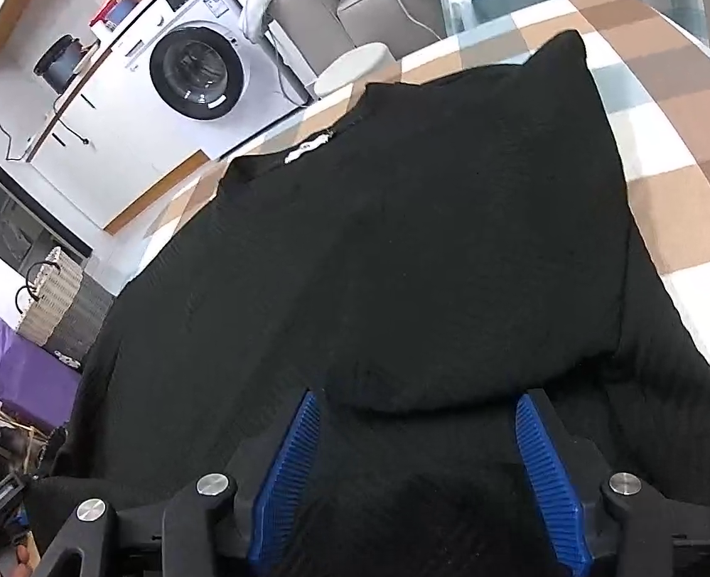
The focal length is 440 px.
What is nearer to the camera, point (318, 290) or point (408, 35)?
point (318, 290)

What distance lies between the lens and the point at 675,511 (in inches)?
2.46

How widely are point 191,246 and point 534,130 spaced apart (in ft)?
1.166

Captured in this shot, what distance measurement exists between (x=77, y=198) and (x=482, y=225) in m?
3.433

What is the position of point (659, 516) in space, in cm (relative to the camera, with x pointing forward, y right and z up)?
(5.8, 5.5, -4.3)

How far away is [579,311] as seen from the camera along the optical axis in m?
0.165

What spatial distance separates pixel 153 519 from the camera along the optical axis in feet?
0.255

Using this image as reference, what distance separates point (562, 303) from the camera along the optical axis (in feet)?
0.566

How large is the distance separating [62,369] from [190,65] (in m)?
1.569

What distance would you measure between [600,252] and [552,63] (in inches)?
6.91

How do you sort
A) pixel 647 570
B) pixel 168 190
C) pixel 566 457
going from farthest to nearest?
pixel 168 190 > pixel 566 457 > pixel 647 570

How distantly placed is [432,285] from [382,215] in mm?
81

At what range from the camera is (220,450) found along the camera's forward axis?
0.251 m

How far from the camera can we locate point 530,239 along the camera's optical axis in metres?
0.203

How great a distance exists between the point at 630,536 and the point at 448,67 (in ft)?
1.436

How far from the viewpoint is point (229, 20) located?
1729 mm

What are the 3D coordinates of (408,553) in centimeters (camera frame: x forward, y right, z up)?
(15.0, 1.8, -10.6)

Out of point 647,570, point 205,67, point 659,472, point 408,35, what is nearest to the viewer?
point 647,570

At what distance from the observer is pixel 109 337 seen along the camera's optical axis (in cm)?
44.4

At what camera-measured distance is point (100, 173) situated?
2.594 m

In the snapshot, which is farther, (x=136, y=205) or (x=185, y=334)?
(x=136, y=205)

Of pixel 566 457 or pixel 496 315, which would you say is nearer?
pixel 566 457

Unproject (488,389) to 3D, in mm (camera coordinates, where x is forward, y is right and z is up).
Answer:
(174, 56, -43)
